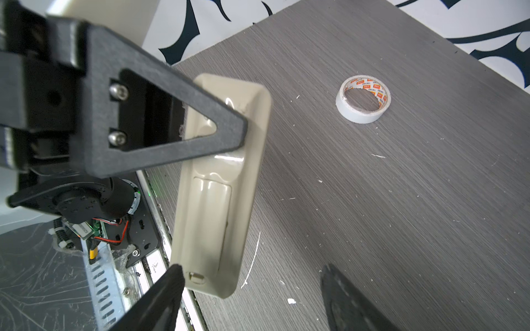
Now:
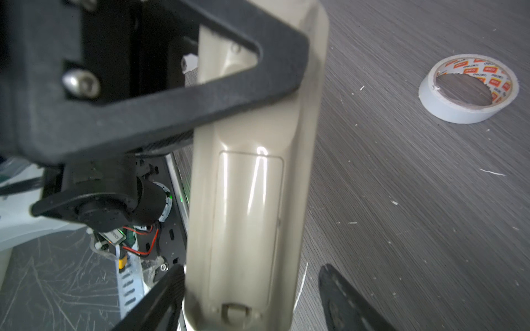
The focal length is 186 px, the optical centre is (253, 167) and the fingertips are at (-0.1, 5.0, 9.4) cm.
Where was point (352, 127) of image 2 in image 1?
[291, 127]
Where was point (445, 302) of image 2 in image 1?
[351, 244]
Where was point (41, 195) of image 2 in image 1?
[17, 188]
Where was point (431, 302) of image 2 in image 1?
[342, 246]
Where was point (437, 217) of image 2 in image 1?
[347, 188]
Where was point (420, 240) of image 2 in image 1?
[336, 205]
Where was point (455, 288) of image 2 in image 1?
[356, 234]
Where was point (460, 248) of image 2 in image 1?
[360, 207]
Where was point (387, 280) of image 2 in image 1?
[315, 236]
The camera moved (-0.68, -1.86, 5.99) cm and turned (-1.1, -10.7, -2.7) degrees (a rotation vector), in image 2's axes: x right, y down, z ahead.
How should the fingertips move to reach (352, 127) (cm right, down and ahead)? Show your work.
Match in image 1: (291, 127)
Lens distortion: small
Without the rotation = (291, 127) rotated by (1.1, 10.7, 2.7) degrees = (331, 124)
Shift in x = 331 - 352 = -21 px
Pixels from centre = 331 - 253 = 78 px
Depth = (focal length · move right - pixels from centre · move ahead) / shift = (186 · (-0.68) - 78 · 5.99) / (-21) = (-126.48 - 467.22) / (-21) = -593.7 / (-21) = 28.3 cm
Right of the camera ≈ 15.2 cm
Down from the camera ≈ -5.7 cm
Offset = (right, down, depth) - fingertips = (15.2, -5.7, 28.3) - (-0.1, 5.0, 9.4) = (15.3, -10.7, 18.9) cm
If I closed now, would that point be between the fingertips? no
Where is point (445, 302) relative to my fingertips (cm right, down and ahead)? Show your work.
Match in image 1: (351, 244)
Lens distortion: small
Without the rotation = (351, 244) rotated by (1.1, 10.7, 2.7) degrees = (395, 255)
Shift in x = 395 - 445 = -50 px
Pixels from centre = 395 - 253 = 142 px
Depth = (focal length · move right - pixels from centre · move ahead) / shift = (186 · (-0.68) - 142 · 5.99) / (-50) = (-126.48 - 850.58) / (-50) = -977.06 / (-50) = 19.5 cm
Right of the camera ≈ 20.3 cm
Down from the camera ≈ 13.2 cm
Offset = (right, down, depth) - fingertips = (20.3, 13.2, 19.5) - (-0.1, 5.0, 9.4) = (20.4, 8.2, 10.1) cm
If I closed now, would that point be between the fingertips? no
